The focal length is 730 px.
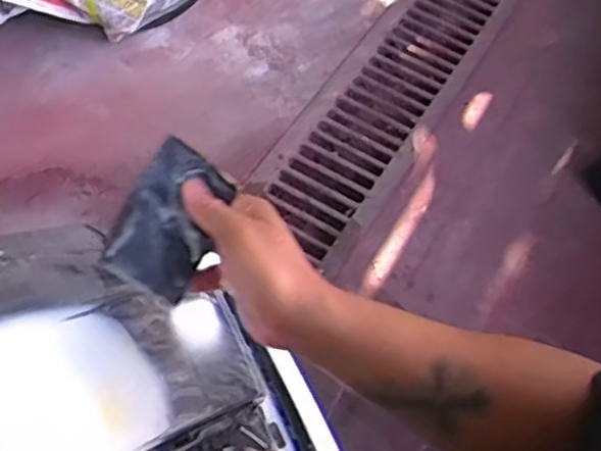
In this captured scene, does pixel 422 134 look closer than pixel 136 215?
No

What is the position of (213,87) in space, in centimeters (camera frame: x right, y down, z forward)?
(-23.9, -38.2, 201.7)

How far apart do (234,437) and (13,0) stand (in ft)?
4.726

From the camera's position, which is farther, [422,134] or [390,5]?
[390,5]

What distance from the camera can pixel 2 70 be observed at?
2.050 metres

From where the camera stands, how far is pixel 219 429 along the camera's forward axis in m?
0.619

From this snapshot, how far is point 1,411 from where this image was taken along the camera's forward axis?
47.9cm

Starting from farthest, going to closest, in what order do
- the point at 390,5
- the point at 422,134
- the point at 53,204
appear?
1. the point at 390,5
2. the point at 422,134
3. the point at 53,204

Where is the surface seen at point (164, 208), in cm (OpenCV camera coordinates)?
(-10.0, -1.2, 53.8)

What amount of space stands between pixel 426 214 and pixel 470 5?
93.0cm

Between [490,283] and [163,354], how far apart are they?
1318 millimetres

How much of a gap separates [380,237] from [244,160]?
0.439m

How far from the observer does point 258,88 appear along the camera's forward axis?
2.039 meters

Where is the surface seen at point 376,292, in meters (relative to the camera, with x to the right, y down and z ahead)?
(0.180, 0.159, 1.732)

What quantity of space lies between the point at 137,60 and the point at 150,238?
162.7 cm

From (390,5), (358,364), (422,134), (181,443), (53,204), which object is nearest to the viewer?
(358,364)

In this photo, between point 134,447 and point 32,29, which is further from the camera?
point 32,29

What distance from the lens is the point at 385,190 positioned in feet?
6.235

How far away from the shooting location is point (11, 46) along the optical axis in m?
2.009

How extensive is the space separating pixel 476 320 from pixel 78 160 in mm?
1100

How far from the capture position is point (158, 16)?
2109 millimetres

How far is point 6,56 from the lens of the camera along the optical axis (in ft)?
6.658

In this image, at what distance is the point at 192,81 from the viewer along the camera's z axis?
2022 mm
